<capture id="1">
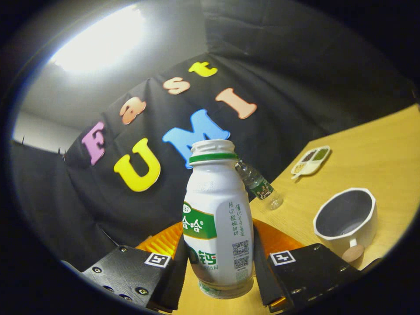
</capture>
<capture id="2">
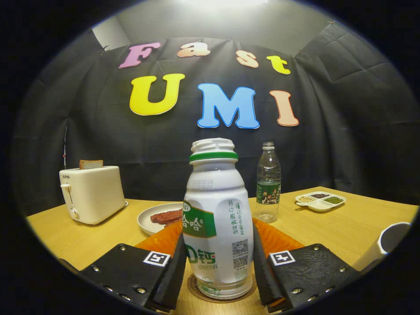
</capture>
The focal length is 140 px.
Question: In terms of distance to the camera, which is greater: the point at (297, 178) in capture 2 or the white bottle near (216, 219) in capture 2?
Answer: the point at (297, 178) in capture 2

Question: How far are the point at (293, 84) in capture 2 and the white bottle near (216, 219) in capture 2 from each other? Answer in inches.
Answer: 45.9 in

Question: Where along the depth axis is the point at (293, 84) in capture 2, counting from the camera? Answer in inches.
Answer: 31.8 in

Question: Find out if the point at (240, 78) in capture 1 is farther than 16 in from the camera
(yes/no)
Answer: yes

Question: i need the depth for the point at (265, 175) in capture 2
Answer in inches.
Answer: 11.3 in

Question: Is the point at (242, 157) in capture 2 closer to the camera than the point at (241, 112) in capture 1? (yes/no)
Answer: yes

